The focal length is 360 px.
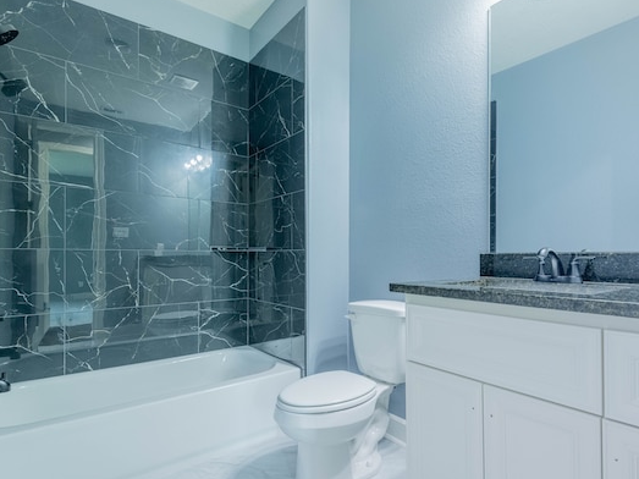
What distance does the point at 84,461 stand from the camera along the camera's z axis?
1.53m

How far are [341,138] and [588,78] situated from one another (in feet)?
4.41

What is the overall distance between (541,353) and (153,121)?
2.48 meters

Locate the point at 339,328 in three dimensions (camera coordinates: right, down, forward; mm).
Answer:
(127, 572, 2313)

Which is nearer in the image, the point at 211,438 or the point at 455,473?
the point at 455,473

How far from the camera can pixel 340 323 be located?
2317 millimetres

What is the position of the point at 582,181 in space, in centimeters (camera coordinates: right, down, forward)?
(96, -21, 130)

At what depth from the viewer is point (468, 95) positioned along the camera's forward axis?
1.66 metres

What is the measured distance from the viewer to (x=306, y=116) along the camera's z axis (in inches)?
88.2

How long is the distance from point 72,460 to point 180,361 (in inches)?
35.7

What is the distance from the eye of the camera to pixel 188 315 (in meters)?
2.52

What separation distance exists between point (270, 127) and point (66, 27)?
128 cm

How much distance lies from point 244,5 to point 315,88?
912 millimetres

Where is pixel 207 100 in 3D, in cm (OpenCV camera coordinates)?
(-80, -99, 262)

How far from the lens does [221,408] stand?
6.20 ft

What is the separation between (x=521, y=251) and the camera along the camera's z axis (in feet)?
4.78

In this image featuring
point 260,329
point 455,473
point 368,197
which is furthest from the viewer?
point 260,329

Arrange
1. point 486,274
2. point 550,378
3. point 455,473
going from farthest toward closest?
point 486,274
point 455,473
point 550,378

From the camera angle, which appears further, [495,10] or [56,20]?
[56,20]

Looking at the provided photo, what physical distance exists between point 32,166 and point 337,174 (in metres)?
1.72

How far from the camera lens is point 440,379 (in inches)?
42.7

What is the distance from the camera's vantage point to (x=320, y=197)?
2.25 meters

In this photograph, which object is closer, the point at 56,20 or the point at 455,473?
the point at 455,473
